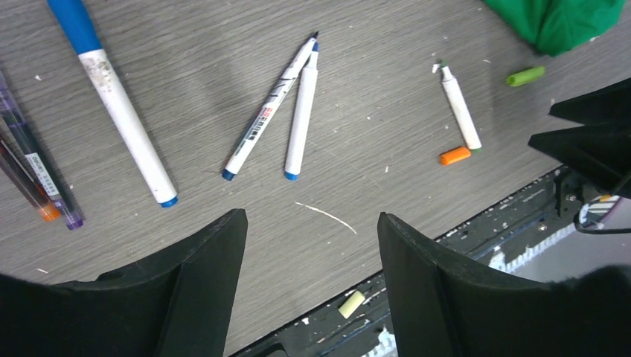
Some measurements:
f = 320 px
sideways offset of the blue pen cap at (84, 40) from fingertips: Left: 5.3 inches
sideways move to the orange cap at (458, 154): Right: 6.1 inches
